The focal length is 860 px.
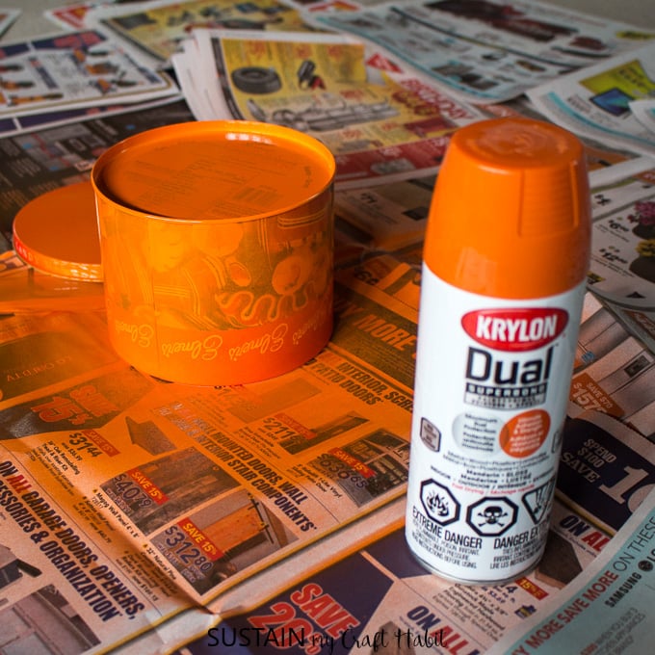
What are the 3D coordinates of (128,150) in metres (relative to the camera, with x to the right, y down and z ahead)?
(-0.17, -0.15, 0.73)

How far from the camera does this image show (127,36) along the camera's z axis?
131 cm

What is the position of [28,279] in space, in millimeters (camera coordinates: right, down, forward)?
(-275, -44, 792)

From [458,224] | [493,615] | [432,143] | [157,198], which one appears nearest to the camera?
[458,224]

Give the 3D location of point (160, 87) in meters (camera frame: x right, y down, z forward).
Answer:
(-0.23, -0.33, 1.17)

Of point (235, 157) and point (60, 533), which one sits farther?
point (235, 157)

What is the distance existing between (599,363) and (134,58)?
861 millimetres

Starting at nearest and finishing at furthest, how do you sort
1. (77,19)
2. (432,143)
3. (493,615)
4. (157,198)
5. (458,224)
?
(458,224) → (493,615) → (157,198) → (432,143) → (77,19)

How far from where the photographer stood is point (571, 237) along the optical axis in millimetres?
405

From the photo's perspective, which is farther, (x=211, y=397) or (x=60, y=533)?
(x=211, y=397)

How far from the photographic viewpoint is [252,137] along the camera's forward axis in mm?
761

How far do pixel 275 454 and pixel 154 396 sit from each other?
12cm

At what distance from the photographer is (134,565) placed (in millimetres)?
520

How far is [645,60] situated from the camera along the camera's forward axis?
1.20 meters

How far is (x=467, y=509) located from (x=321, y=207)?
27 centimetres

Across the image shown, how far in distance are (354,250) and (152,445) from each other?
1.08ft

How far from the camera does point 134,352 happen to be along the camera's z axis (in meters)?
0.69

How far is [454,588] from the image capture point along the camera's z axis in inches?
19.9

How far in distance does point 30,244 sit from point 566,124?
67 centimetres

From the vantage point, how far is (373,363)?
0.71 m

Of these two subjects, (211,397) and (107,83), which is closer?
(211,397)

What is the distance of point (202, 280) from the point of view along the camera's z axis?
0.63m

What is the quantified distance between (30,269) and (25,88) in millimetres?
467
